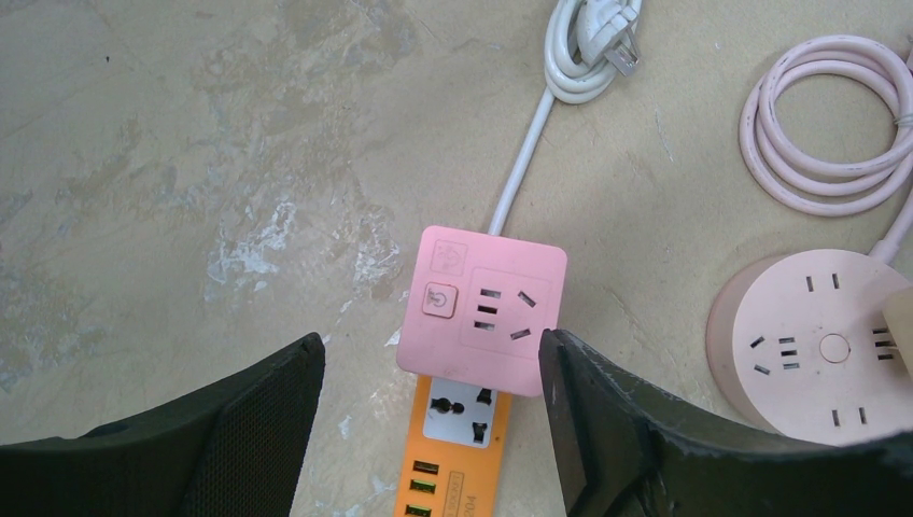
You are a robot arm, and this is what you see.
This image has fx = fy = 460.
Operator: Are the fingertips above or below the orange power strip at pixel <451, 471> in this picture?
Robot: In the picture, the fingertips are above the orange power strip at pixel <451, 471>.
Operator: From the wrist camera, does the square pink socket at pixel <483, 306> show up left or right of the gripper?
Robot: Right, that's it.
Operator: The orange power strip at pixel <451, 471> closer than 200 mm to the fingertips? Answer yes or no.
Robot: yes
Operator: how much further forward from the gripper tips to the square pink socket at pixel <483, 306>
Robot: 26 mm more.
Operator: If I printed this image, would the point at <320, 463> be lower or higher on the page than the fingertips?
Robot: In the image, the point at <320, 463> appears lower than the fingertips.
